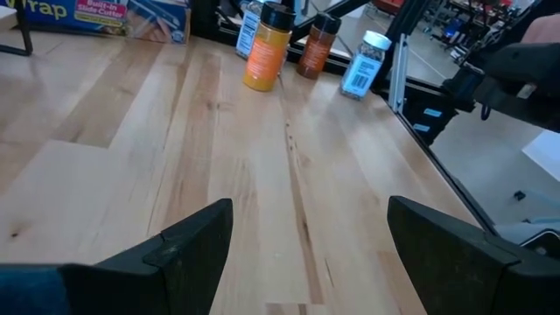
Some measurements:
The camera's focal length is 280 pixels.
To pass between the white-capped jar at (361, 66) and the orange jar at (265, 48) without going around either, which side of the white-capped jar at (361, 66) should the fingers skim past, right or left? left
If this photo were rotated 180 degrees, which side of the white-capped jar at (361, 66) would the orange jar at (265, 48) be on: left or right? right
